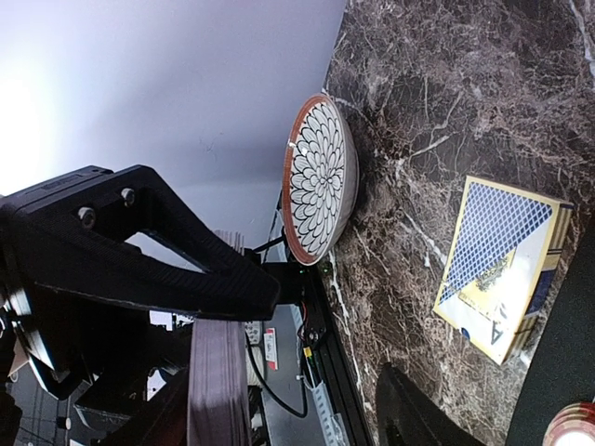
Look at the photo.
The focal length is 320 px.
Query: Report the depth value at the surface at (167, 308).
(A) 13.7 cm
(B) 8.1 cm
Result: B
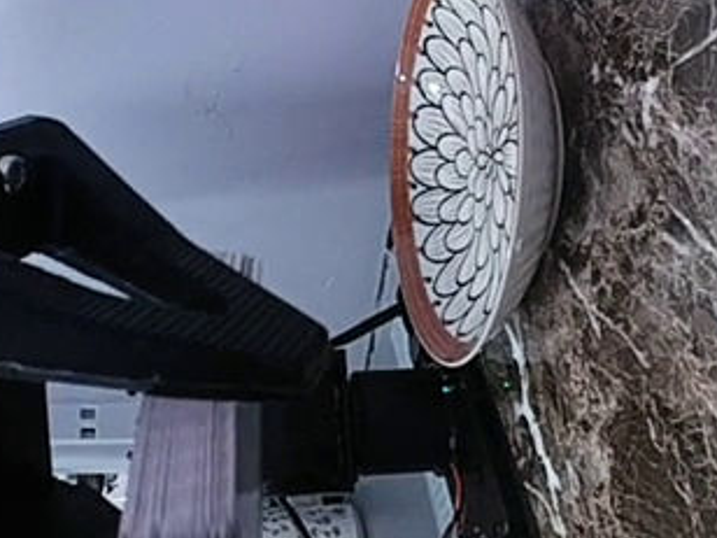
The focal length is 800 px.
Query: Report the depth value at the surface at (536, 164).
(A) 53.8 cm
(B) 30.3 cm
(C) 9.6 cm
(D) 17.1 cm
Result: B
